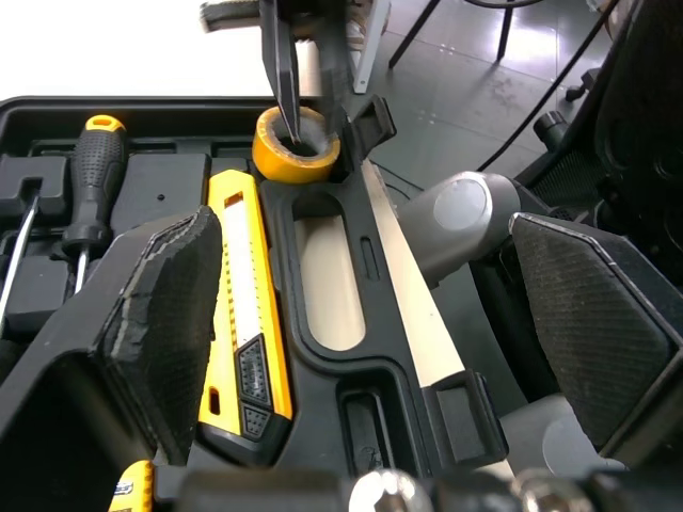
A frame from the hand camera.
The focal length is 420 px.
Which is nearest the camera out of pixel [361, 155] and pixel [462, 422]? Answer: pixel [462, 422]
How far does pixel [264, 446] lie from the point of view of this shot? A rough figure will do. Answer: about 160 millimeters
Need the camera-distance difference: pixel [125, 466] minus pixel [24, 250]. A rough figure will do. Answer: about -124 millimeters
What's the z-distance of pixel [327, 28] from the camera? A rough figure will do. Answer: about 210 millimeters
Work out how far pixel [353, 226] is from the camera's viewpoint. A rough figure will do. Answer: about 229 millimeters
